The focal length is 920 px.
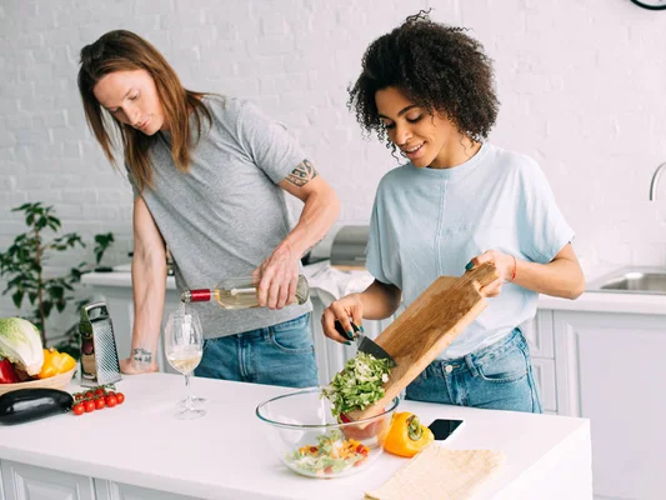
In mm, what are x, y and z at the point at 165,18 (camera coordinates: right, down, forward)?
(-797, -1103, 4393)

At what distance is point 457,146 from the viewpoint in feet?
6.56

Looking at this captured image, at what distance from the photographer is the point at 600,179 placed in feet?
11.4

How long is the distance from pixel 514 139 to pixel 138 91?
170cm

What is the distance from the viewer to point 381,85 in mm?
1973

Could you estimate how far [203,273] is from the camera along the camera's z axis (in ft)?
8.55

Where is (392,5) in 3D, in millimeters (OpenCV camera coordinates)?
(248, -1011, 3808)

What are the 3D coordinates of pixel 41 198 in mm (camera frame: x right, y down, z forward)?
(-1567, -279, 4978)

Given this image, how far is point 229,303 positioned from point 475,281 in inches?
32.3

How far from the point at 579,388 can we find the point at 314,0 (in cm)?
201

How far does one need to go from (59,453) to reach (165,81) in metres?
1.05

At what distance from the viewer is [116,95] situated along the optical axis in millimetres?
2453

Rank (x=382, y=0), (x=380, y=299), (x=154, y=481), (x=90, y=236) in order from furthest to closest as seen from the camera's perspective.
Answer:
1. (x=90, y=236)
2. (x=382, y=0)
3. (x=380, y=299)
4. (x=154, y=481)

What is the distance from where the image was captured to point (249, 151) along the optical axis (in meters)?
2.56

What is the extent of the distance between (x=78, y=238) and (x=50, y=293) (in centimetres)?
34

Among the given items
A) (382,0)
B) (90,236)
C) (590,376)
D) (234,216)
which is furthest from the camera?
(90,236)

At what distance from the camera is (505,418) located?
1876mm

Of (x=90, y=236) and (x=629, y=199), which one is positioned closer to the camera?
(x=629, y=199)

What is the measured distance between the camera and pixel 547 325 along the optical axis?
123 inches

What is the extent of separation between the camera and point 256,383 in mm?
2530

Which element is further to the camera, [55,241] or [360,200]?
[55,241]

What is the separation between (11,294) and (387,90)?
374 cm
